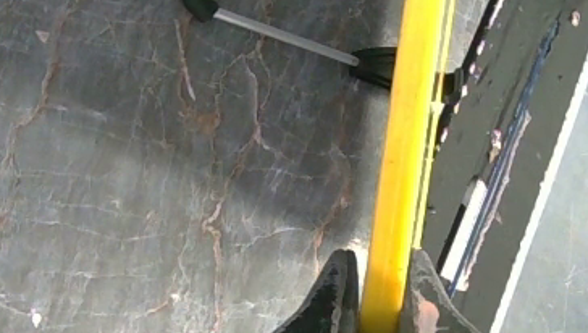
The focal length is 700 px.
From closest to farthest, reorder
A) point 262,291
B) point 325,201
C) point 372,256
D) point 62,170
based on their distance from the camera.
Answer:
point 372,256, point 62,170, point 262,291, point 325,201

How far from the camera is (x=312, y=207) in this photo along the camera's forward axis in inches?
14.18

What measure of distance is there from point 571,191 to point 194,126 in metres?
0.33

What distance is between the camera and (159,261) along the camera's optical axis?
308 mm

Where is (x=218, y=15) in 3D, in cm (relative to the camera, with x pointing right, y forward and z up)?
(-3.2, 31.8, 6.7)

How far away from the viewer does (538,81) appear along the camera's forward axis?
484 mm

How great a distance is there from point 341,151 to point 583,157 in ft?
0.86

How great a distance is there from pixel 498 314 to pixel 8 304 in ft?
1.04

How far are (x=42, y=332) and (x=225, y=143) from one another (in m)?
0.11

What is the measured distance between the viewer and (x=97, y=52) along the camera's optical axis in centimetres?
28.7

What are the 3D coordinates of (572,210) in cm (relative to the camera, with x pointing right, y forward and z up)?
(21.9, 52.4, -3.5)

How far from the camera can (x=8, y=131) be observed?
0.879ft

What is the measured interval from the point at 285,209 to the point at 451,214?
5.24 inches

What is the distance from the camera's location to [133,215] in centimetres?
30.0

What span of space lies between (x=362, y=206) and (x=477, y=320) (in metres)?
0.14

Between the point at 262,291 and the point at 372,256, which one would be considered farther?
the point at 262,291

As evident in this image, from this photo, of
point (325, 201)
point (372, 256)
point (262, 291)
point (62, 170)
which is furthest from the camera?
point (325, 201)

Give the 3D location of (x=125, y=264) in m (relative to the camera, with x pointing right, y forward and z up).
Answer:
(-0.068, 0.298, -0.041)

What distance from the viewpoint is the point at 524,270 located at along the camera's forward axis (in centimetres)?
48.6

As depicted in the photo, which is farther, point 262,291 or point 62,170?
point 262,291

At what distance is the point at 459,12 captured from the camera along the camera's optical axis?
0.42 m

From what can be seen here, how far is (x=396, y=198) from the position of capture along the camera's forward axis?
105mm

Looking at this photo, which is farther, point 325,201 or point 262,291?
point 325,201
